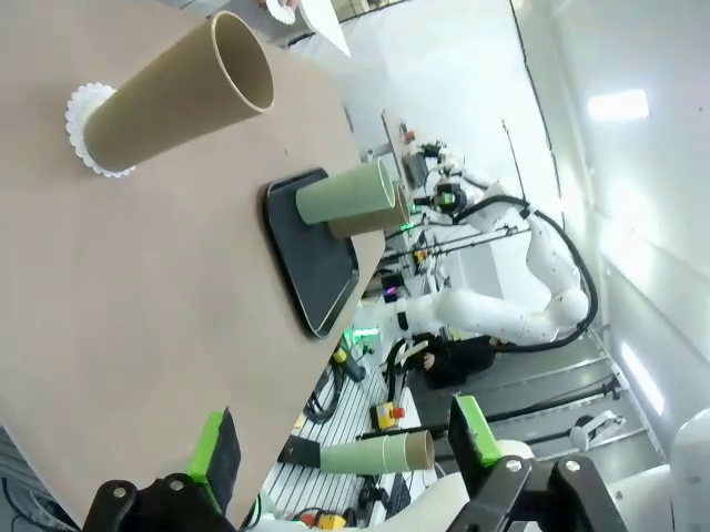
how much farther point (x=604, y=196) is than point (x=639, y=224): 0.63 m
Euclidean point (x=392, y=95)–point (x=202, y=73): 3.49 m
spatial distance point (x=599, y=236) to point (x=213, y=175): 4.38 m
